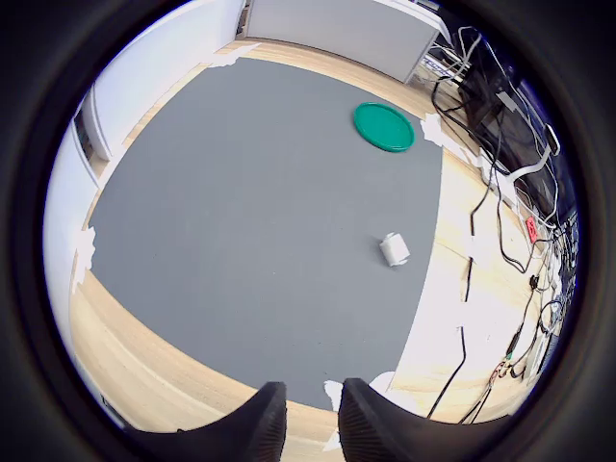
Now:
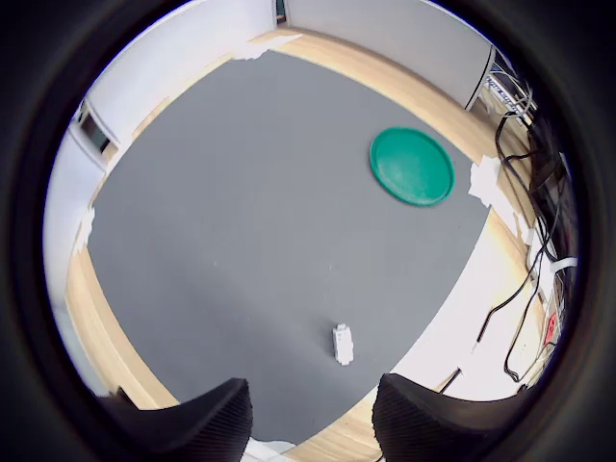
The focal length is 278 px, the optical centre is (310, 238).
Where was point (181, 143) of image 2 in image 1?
[192, 136]
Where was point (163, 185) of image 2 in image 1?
[186, 172]
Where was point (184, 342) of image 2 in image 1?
[259, 305]
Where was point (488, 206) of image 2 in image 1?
[441, 146]
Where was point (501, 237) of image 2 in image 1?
[457, 164]
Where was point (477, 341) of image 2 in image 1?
[472, 235]
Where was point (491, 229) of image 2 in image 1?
[448, 160]
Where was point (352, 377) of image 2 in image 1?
[406, 277]
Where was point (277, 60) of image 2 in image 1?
[251, 64]
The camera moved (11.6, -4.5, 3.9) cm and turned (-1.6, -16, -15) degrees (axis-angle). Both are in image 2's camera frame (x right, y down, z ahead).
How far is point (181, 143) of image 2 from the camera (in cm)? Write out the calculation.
Match in image 1: (192, 136)
Lens distortion: too large to triangulate
Depth by eye: about 24.4 cm
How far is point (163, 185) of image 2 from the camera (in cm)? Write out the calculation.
Match in image 1: (186, 172)
Lens distortion: too large to triangulate
Depth by eye: about 23.1 cm
